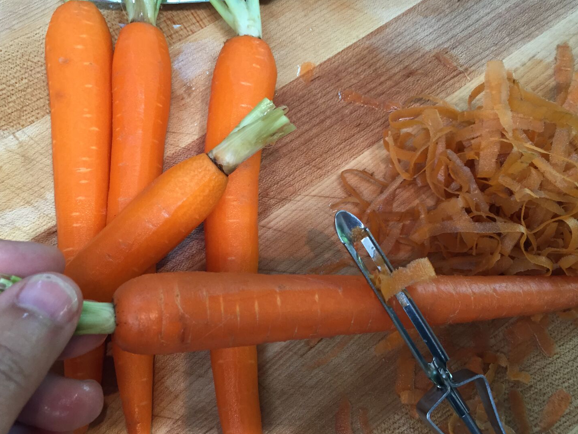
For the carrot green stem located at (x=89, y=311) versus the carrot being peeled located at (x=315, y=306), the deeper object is the carrot being peeled.
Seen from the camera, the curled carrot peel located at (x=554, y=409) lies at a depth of 24 cm.
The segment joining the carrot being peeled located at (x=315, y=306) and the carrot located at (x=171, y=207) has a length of 7 cm.
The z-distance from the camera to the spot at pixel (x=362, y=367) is 24 cm.
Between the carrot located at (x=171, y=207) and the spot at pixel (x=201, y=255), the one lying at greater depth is the spot at pixel (x=201, y=255).
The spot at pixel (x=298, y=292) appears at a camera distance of 22 cm.
